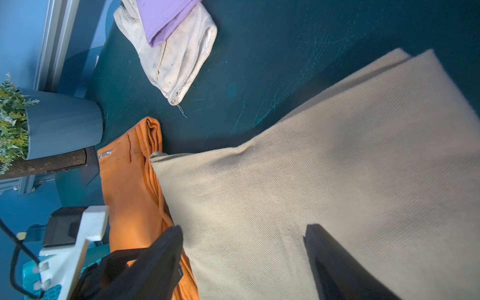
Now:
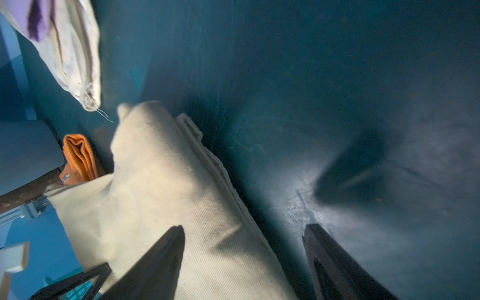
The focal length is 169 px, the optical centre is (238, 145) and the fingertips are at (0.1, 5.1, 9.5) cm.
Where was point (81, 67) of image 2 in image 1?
[182, 73]
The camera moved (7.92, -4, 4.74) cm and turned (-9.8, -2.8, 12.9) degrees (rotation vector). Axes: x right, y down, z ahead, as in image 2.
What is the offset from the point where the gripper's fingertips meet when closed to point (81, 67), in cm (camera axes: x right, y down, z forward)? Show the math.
Match in image 1: (182, 73)
Lens distortion: small
With the camera's turn undone = (182, 73) rotated by (9.8, 2.8, -12.9) degrees = (168, 53)
Disparity in x = 168 − 81 = 87 px
Pixels from centre = 168 − 238 = -70 px
Depth = (focal length × move right − pixels from centre × move ahead) / disparity = (169 × 7.92 − (-70) × 4.74) / 87 = (1338.48 − (-331.8)) / 87 = 1670.28 / 87 = 19.2 cm
Right of the camera ≈ -18.1 cm
Down from the camera ≈ -8.2 cm
From the fingertips = (right, down, depth) − fingertips = (-18.1, -8.2, 19.2) − (0.1, 5.1, 9.5) = (-18.2, -13.3, 9.7) cm
Between the fingers? no
